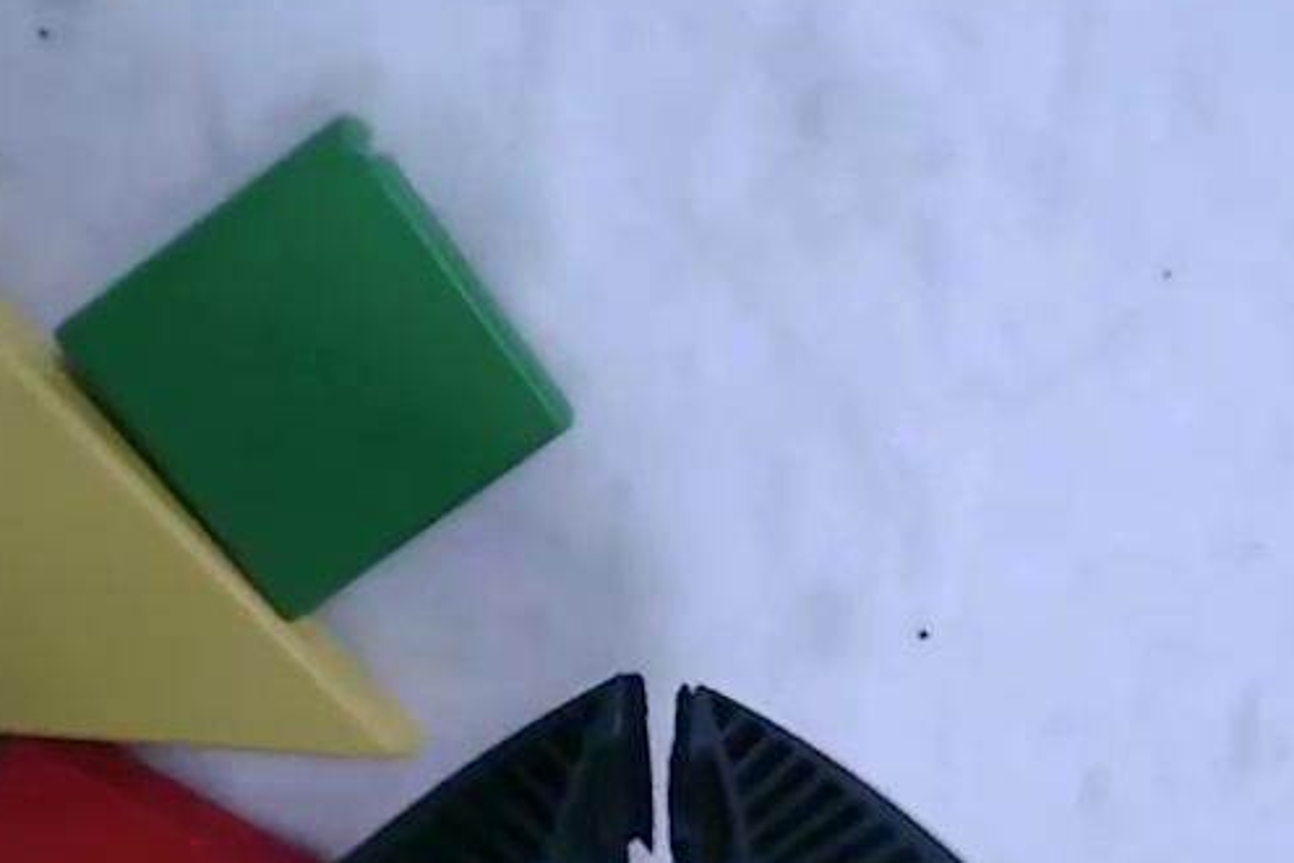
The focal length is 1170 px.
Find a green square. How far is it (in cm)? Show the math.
Location: (314, 397)
Endpoints: (198, 223), (426, 528)
Apparent span = √((426 − 198)² + (528 − 223)²) = 381 px
True span ≈ 3.5 cm
Depth = focal length × true span ÷ apparent span = 1170 × 3.5 ÷ 381 = 10.7 cm
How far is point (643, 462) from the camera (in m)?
0.126
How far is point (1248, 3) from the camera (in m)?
0.118
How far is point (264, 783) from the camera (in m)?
0.133
